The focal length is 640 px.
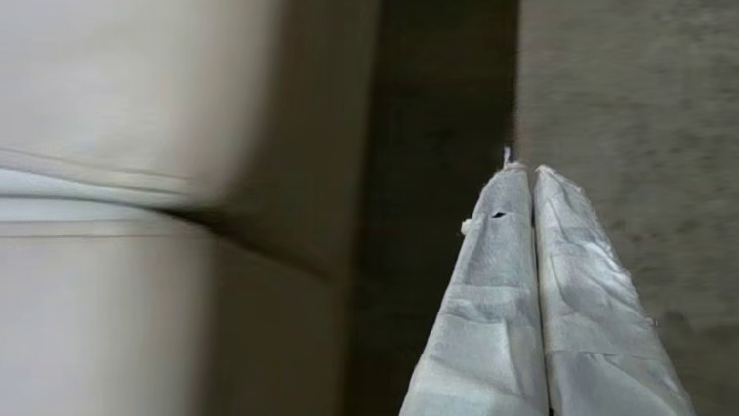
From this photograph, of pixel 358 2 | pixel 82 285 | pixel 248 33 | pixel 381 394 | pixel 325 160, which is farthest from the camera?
pixel 381 394

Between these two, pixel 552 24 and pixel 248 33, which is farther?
pixel 552 24

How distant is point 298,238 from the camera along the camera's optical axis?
369 mm

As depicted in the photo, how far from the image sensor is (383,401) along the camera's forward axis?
25.10 inches

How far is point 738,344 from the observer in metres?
0.584

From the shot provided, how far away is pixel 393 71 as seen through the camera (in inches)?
28.53

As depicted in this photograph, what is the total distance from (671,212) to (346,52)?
403mm

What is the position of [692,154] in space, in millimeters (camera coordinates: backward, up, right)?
(-638, 57, 345)

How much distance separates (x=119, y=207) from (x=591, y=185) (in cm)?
50.1

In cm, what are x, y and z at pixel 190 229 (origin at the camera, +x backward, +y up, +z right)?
(-27.0, -0.9, -7.1)

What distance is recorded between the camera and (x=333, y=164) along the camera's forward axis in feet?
1.368

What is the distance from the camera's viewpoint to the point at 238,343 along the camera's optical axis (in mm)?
286

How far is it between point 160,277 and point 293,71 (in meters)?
0.108

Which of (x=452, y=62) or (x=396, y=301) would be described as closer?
(x=396, y=301)

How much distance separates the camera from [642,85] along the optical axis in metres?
0.667

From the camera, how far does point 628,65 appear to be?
26.58 inches

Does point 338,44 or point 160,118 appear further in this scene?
point 338,44

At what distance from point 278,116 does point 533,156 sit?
0.424 meters

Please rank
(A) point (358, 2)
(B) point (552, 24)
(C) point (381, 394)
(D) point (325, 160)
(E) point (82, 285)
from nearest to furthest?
(E) point (82, 285) → (D) point (325, 160) → (A) point (358, 2) → (C) point (381, 394) → (B) point (552, 24)

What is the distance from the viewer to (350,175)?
1.591 ft

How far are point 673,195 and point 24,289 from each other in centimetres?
58.5

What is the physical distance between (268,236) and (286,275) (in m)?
0.042

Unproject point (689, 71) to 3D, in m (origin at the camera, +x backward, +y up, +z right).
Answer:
(-0.660, 0.151, 0.353)
